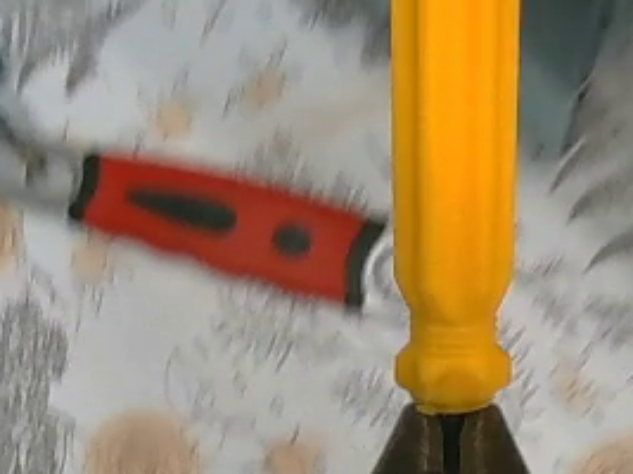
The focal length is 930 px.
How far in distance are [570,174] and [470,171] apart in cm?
21.3

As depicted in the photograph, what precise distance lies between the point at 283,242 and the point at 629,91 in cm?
13.4

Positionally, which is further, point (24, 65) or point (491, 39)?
point (24, 65)

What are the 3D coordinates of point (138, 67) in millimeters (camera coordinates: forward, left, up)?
(362, 64, 62)

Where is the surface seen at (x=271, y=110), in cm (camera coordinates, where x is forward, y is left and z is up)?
(35.0, 1.5, 4.6)

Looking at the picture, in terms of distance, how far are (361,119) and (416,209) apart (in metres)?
0.218

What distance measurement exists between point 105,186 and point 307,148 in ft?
0.233

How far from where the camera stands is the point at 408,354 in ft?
0.443

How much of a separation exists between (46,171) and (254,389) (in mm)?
109

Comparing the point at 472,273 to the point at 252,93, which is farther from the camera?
the point at 252,93

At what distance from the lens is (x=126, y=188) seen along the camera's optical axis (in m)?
0.339

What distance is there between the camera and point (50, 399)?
0.349 metres

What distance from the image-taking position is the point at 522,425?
1.035ft

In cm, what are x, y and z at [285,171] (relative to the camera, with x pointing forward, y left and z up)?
(34.5, 1.0, 2.3)

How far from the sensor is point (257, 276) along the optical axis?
328 mm

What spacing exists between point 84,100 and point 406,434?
0.270 m

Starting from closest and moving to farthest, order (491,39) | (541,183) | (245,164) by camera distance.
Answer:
(491,39) < (541,183) < (245,164)

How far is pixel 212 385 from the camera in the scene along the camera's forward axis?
0.338 meters

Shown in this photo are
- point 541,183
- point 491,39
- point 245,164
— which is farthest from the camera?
point 245,164

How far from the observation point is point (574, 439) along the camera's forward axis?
311mm

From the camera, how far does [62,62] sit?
36.8cm

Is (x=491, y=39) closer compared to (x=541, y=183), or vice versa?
(x=491, y=39)

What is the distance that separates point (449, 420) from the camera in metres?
0.129
